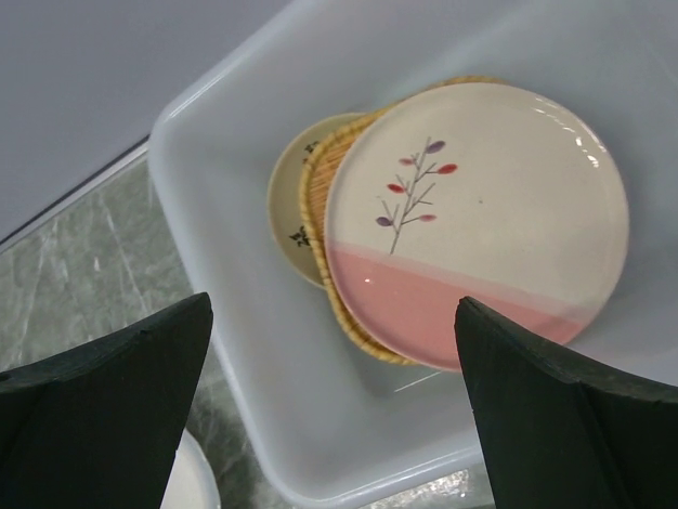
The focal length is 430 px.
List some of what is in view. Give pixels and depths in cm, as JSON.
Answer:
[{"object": "orange plate", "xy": [318, 207], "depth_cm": 34.8}, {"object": "floral plate", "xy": [479, 201], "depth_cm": 30.4}, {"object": "small cream plate", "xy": [287, 197], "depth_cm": 36.3}]

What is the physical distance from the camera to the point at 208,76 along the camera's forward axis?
313 mm

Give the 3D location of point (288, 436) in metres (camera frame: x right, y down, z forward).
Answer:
(-0.034, 0.122, 0.284)

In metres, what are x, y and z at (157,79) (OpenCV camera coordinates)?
(-0.187, -0.181, 0.438)

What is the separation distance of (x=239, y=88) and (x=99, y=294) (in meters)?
0.35

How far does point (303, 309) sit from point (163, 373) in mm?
257

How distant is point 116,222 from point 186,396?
0.46 m

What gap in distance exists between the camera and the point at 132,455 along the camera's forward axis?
98 millimetres

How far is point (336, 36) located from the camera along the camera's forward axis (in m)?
0.31

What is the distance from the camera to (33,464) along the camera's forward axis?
68mm

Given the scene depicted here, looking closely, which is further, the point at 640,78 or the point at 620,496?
the point at 640,78

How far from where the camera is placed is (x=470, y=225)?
1.000 feet

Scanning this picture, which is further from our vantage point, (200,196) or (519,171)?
(200,196)

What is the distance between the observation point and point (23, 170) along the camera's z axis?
49.4 centimetres

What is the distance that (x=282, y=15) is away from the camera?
291 millimetres

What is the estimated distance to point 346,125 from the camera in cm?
35.1

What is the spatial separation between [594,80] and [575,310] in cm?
18.4

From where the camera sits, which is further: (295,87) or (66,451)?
(295,87)
